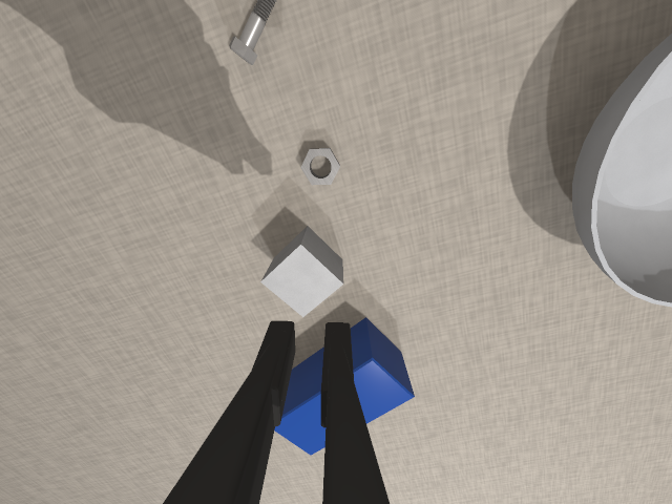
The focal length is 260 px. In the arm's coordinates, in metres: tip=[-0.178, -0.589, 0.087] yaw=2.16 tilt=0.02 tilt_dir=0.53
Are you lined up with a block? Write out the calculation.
Block: at (305, 272)
Where the gripper would land: (325, 229)
Offset right in the picture: about -0.013 m
Offset up in the picture: about -0.019 m
Picture right, in the arm's axes = (cos(yaw), sin(yaw)) = (cos(2.16), sin(2.16)) = (-0.556, 0.831)
Picture up, in the arm's axes = (-sin(yaw), cos(yaw)) = (-0.831, -0.556)
Move = offset right * picture right + offset up * picture up = -0.013 * (-0.556, 0.831) + (-0.019) * (-0.831, -0.556) = (0.023, 0.000) m
Goal = tip + move = (-0.178, -0.589) + (0.023, 0.000) = (-0.155, -0.589) m
Distance to move = sqrt(0.023^2 + 0.000^2) = 0.023 m
Lined up (within 0.02 m)? 0.023 >= 0.02, so no
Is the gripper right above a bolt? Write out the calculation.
Bolt: at (252, 30)
Where the gripper would land: (325, 229)
Offset right in the picture: about -0.048 m
Offset up in the picture: about 0.133 m
Picture right, in the arm's axes = (cos(yaw), sin(yaw)) = (cos(2.16), sin(2.16)) = (-0.556, 0.831)
Picture up, in the arm's axes = (-sin(yaw), cos(yaw)) = (-0.831, -0.556)
Move = offset right * picture right + offset up * picture up = -0.048 * (-0.556, 0.831) + 0.133 * (-0.831, -0.556) = (-0.084, -0.114) m
Goal = tip + move = (-0.178, -0.589) + (-0.084, -0.114) = (-0.262, -0.703) m
Distance to move = sqrt((-0.084)^2 + (-0.114)^2) = 0.142 m
Lined up (within 0.02 m)? 0.142 >= 0.02, so no
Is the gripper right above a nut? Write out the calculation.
Nut: at (320, 179)
Where the gripper would land: (325, 229)
Offset right in the picture: about -0.004 m
Offset up in the picture: about 0.045 m
Picture right, in the arm's axes = (cos(yaw), sin(yaw)) = (cos(2.16), sin(2.16)) = (-0.556, 0.831)
Picture up, in the arm's axes = (-sin(yaw), cos(yaw)) = (-0.831, -0.556)
Move = offset right * picture right + offset up * picture up = -0.004 * (-0.556, 0.831) + 0.045 * (-0.831, -0.556) = (-0.035, -0.028) m
Goal = tip + move = (-0.178, -0.589) + (-0.035, -0.028) = (-0.213, -0.617) m
Distance to move = sqrt((-0.035)^2 + (-0.028)^2) = 0.045 m
Lined up (within 0.02 m)? 0.045 >= 0.02, so no
